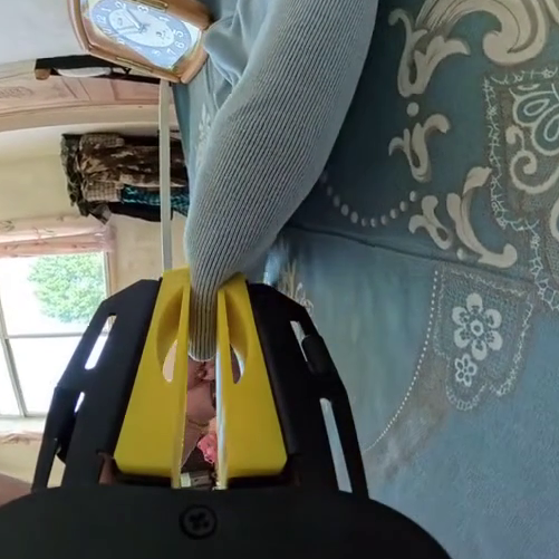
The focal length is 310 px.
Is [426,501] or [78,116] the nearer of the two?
[426,501]

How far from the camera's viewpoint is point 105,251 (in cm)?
296.7

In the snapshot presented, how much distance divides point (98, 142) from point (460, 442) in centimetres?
265.4

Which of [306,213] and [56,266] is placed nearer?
[306,213]

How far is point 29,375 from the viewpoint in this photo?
3214 mm

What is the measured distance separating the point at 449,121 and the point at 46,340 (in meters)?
4.393

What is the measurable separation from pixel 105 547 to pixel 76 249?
3.544 metres

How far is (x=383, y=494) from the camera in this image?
0.806ft

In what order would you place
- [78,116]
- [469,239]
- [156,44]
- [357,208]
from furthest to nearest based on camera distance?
1. [78,116]
2. [156,44]
3. [357,208]
4. [469,239]

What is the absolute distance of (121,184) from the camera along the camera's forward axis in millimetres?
2137

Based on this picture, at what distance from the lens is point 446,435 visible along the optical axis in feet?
0.635

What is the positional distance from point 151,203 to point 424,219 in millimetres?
2681

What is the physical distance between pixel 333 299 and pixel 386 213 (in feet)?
0.346

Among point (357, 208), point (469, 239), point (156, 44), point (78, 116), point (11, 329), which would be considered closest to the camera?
point (469, 239)

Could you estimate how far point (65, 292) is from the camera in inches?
122.65

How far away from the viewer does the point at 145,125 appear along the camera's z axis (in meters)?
2.033

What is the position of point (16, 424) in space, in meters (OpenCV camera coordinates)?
(-3.630, 2.146, 3.087)

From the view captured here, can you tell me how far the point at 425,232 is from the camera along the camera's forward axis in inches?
7.46

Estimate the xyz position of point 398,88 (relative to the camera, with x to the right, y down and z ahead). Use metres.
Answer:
(0.086, -0.124, 0.183)

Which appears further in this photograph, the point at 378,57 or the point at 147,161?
the point at 147,161

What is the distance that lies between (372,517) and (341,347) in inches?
10.00

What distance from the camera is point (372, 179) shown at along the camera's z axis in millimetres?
223

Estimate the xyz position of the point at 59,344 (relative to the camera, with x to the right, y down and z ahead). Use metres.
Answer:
(-2.780, 0.857, 3.280)
